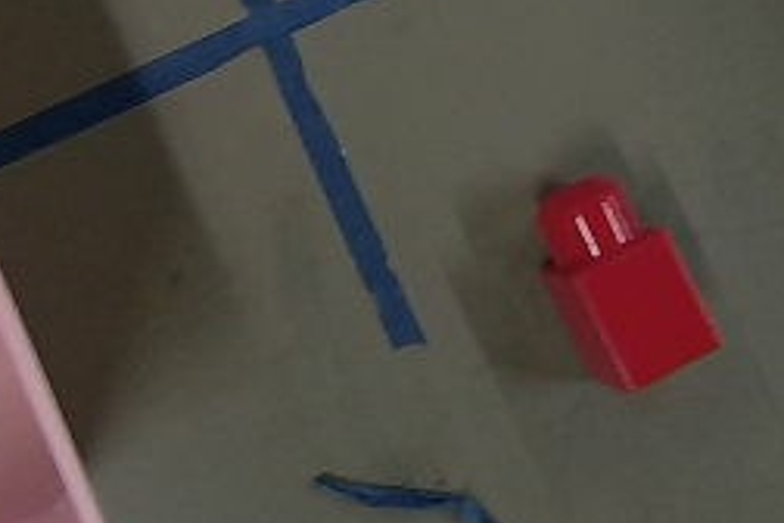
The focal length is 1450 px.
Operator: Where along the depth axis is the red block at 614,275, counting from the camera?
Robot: about 0.406 metres
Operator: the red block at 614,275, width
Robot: about 0.037 metres
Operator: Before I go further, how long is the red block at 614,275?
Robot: about 0.059 metres
